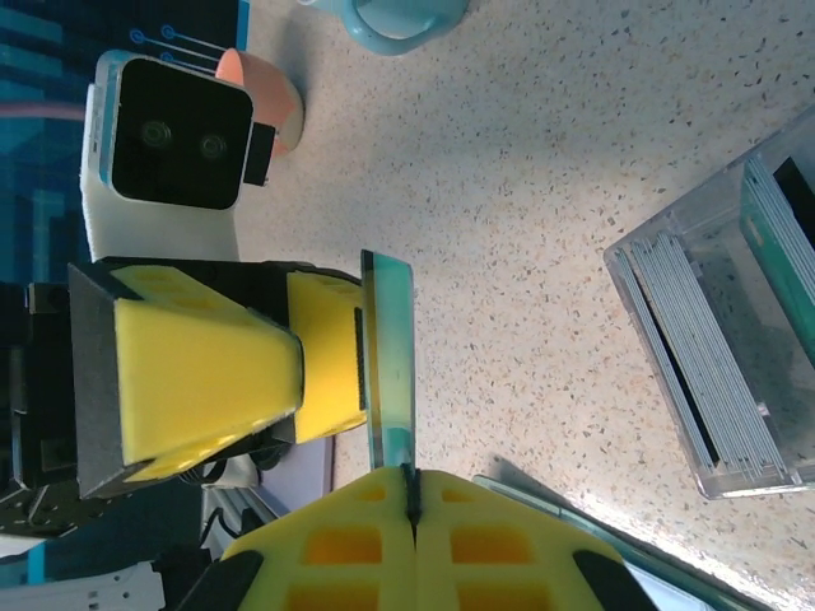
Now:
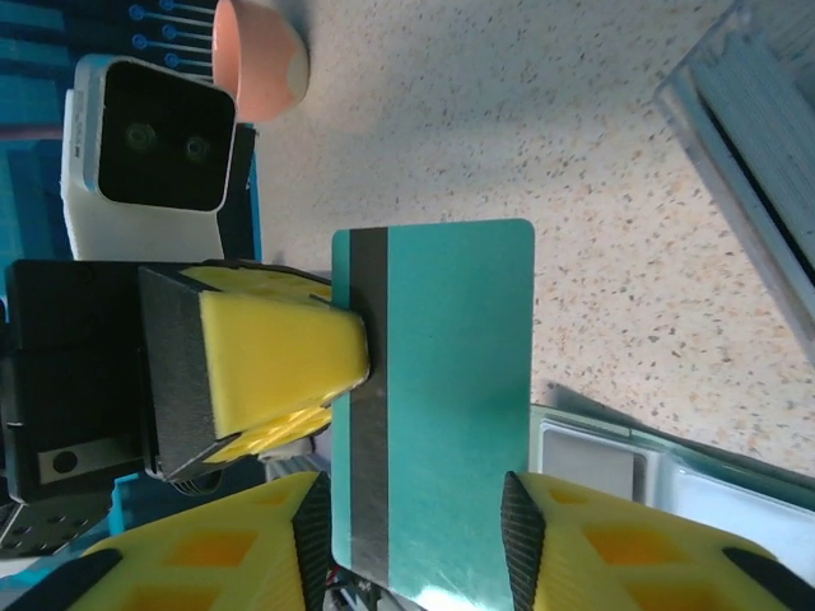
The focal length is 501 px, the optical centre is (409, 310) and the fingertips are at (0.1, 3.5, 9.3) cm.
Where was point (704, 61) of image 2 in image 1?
[641, 246]
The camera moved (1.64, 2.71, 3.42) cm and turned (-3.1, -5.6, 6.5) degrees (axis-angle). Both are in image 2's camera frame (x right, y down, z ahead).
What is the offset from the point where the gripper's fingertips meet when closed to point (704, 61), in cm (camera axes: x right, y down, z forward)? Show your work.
In image 1: (641, 246)
Lens distortion: small
With the camera's turn undone = (641, 246) rotated by (3.1, 5.6, -6.5) degrees = (695, 184)
Shift in y = 184 - 61 = 123 px
Pixels from centre = 184 - 310 = -126 px
Depth = (focal length × move down - pixels from centre × move ahead) / shift = (501 × 2.71 - (-126) × 3.42) / 123 = (1357.71 - (-430.92)) / 123 = 1788.63 / 123 = 14.5 cm
Right of the camera ≈ 8.6 cm
Down from the camera ≈ -7.3 cm
From the fingertips = (right, down, depth) - fingertips = (8.6, -7.3, 14.5) - (0.1, 3.5, 9.3) = (8.5, -10.8, 5.2) cm
Between the fingers? no
